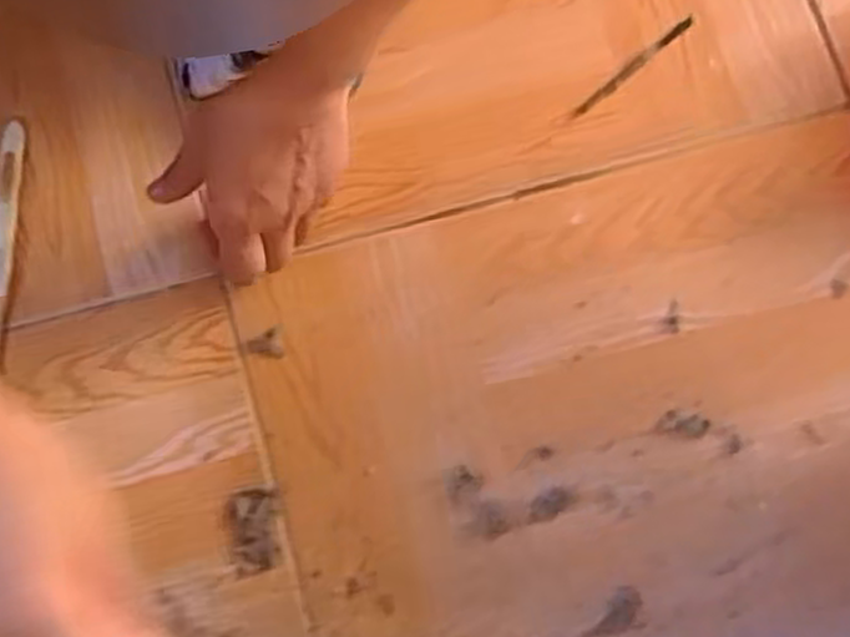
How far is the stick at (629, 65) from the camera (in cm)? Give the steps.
Endpoints: (571, 118), (693, 16)
Physical size ≈ 9.9 cm
Apparent size = √((693 − 571)² + (118 − 16)²) = 159 px
Focal length ≈ 980 px
Distance from the camera = focal length × physical size / apparent size = 980 × 9.9 / 159 = 61.0 cm
